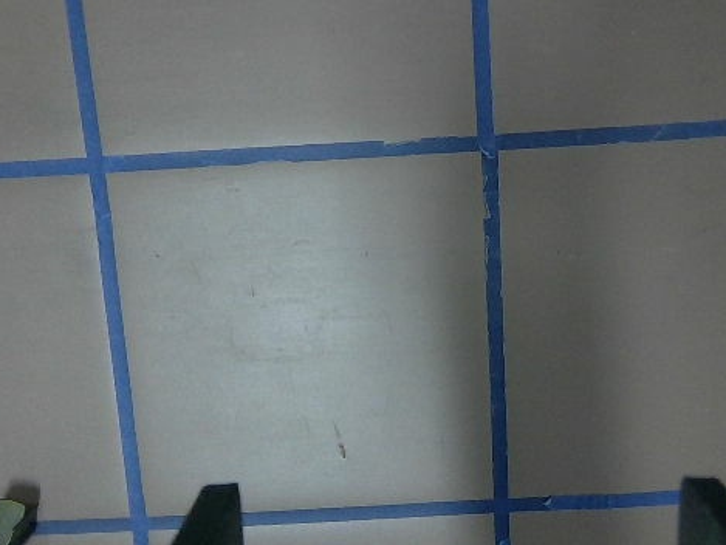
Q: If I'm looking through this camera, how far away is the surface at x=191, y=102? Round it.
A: The camera is 17 inches from the surface at x=191, y=102.
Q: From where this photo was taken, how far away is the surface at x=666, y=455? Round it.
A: The surface at x=666, y=455 sits about 19 inches away.
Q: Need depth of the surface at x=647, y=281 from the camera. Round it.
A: It's 18 inches away.
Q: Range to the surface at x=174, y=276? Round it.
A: I'd say 18 inches.
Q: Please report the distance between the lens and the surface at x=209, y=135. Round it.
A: It's roughly 17 inches from the lens.
